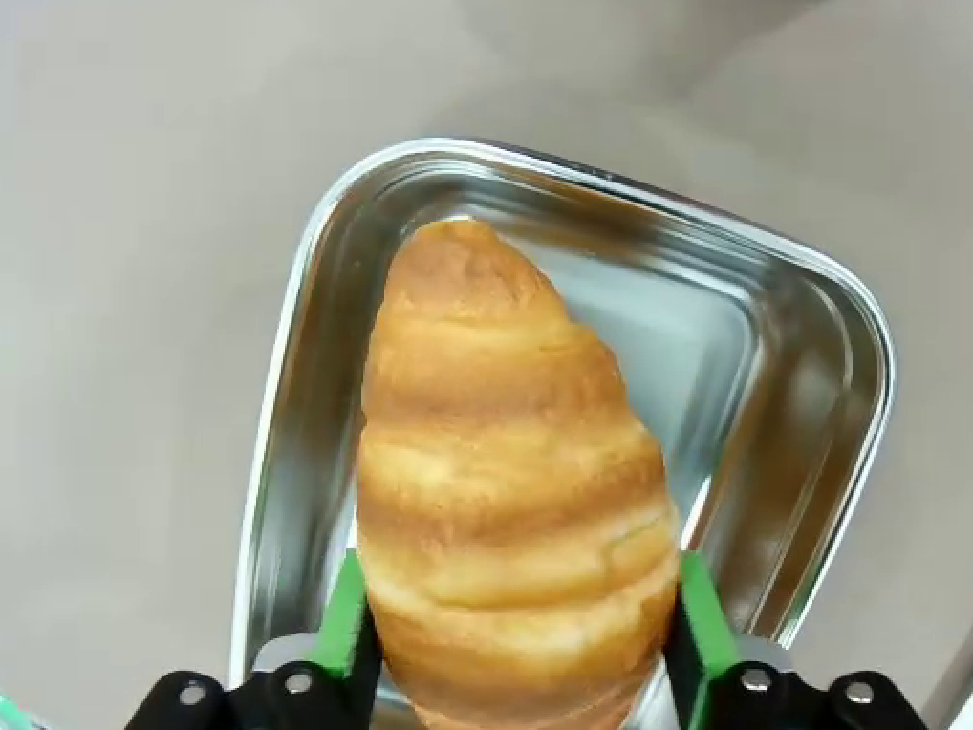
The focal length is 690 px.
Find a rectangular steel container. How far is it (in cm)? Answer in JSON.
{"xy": [756, 354], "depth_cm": 18.5}
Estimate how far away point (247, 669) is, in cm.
15.3
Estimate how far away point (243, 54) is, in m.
0.17
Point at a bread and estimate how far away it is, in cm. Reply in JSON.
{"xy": [518, 530], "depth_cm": 10.9}
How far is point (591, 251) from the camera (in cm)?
17.9
